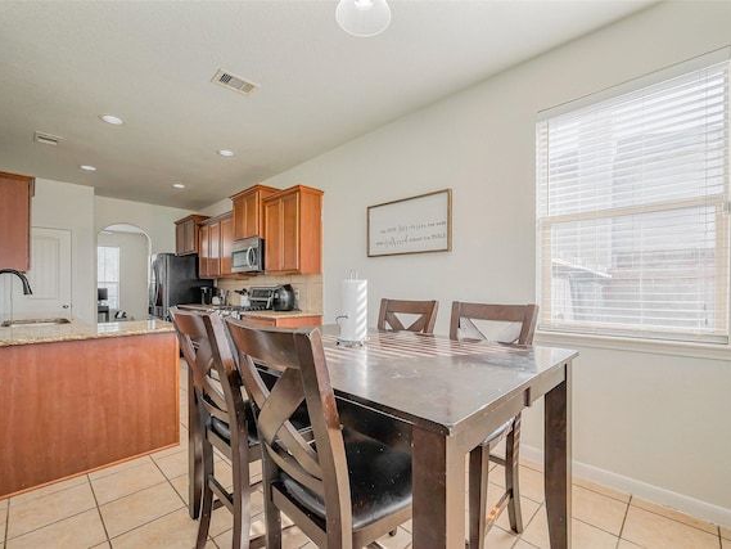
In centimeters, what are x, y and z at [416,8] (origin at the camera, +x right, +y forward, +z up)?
(26, 182, 137)

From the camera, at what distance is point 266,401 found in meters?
0.91

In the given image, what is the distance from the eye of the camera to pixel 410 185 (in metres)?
2.96

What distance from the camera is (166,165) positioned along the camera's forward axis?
163 inches

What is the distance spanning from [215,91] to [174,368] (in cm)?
201

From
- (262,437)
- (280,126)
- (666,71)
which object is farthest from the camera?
(280,126)

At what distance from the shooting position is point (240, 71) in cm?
235

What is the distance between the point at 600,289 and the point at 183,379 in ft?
14.3

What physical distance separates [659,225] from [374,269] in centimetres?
205

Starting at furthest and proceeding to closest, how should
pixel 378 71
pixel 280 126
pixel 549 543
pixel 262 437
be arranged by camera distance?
pixel 280 126 → pixel 378 71 → pixel 549 543 → pixel 262 437

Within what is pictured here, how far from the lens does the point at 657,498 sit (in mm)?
1814

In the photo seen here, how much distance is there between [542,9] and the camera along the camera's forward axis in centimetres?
184

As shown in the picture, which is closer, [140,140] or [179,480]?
[179,480]

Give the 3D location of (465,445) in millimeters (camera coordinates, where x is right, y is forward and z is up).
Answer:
(216, 765, -370)

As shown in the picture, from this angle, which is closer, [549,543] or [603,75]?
[549,543]

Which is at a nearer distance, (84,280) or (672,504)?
(672,504)

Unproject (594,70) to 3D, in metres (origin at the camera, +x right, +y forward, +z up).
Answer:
(1.32, 2.04, 1.18)

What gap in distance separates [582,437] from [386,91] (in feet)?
8.60

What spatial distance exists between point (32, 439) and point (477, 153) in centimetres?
322

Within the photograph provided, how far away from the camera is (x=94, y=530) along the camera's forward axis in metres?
1.61

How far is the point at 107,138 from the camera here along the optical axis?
3.37 meters

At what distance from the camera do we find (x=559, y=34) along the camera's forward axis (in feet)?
6.67

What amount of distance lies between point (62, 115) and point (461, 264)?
345 cm
